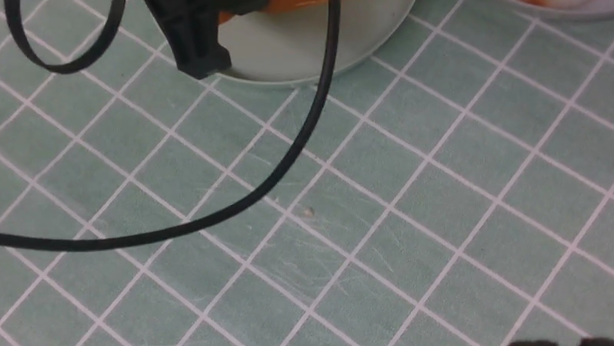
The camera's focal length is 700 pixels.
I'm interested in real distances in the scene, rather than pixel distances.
Measured point to point, the point at column 162, row 62 and the point at column 117, row 136 are six centimetres apart.
The segment joining the point at column 547, row 177 and the point at column 347, row 156 has a length of twelve centimetres.
The point at column 547, row 177 is at a depth of forty-two centimetres.
In camera coordinates, the point at column 162, row 62 has a depth of forty-eight centimetres.
The range from the camera to the point at column 592, row 129 is forty-three centimetres.
